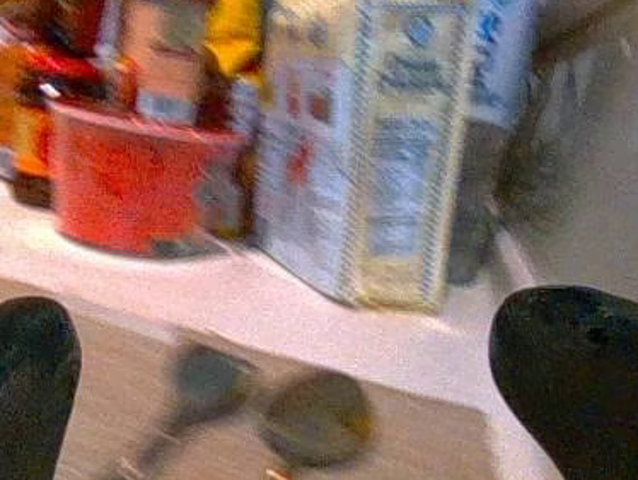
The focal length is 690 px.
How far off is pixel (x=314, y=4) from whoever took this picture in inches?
17.4
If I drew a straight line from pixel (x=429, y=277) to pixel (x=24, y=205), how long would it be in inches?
11.5
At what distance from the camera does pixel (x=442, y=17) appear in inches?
14.9
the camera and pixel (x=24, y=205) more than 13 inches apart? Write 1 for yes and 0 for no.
1
